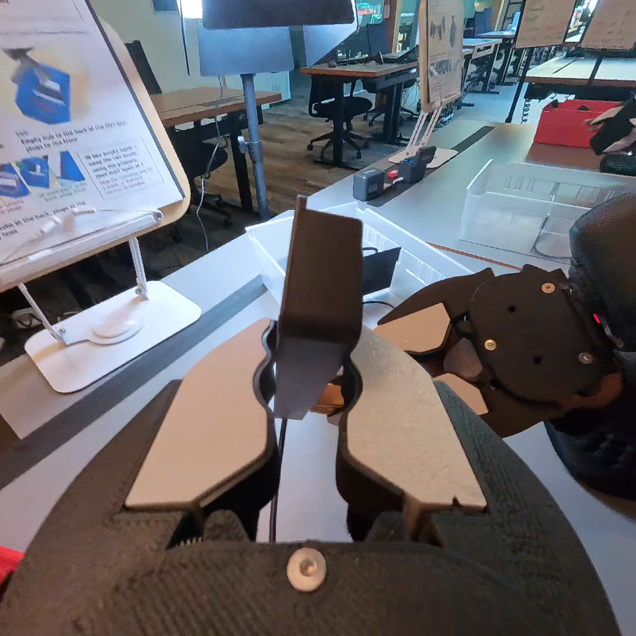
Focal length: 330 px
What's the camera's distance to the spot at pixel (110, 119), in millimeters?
Roughly 408 mm
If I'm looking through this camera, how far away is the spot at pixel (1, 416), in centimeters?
Roughly 38.3 cm
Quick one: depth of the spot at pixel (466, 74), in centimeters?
Roughly 514.0 cm
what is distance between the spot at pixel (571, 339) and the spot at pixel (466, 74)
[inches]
Roughly 252.3 in
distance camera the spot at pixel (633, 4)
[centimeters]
Roughly 172.4 cm
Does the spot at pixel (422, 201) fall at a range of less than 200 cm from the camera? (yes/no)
Yes
